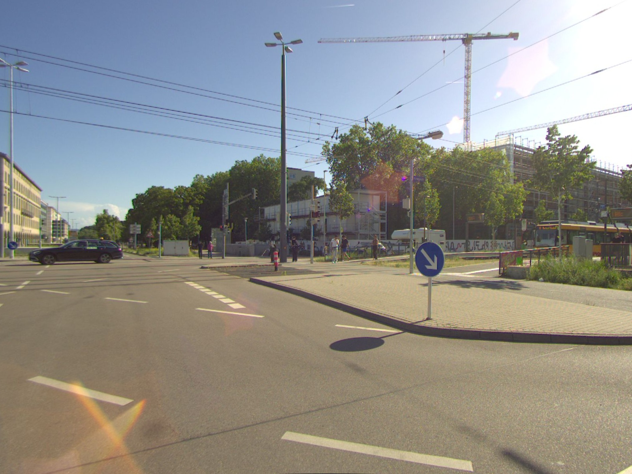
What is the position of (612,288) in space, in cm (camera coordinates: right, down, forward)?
(917, 152, 1170)

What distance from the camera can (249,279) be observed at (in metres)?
12.8

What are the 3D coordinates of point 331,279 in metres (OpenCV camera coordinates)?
(0.45, 1.18, 11.38)

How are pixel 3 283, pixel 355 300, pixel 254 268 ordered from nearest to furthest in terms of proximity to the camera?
1. pixel 355 300
2. pixel 3 283
3. pixel 254 268

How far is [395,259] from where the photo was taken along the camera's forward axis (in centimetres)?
2571

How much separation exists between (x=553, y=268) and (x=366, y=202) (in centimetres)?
3918

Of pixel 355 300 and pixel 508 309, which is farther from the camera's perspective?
pixel 355 300

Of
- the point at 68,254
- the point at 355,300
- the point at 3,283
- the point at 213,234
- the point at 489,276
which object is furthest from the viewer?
the point at 213,234

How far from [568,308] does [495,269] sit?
882cm

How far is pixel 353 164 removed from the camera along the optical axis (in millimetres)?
63978

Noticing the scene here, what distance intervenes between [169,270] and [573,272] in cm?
1559

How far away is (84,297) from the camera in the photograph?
8.90m

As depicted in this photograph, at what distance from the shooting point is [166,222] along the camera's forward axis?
2238 inches

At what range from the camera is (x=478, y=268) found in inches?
682

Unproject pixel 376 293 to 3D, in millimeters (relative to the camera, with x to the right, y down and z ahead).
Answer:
(1421, 1262, 9021)

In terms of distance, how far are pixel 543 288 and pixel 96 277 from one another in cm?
1395

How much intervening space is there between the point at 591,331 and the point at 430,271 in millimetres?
2492

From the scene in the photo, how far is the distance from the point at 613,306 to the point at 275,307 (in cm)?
714

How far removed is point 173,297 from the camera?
8.93 metres

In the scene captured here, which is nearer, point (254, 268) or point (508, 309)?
point (508, 309)

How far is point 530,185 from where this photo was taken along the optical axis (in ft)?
53.5

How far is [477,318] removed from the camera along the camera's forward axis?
6540mm

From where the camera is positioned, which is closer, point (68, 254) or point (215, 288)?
point (215, 288)
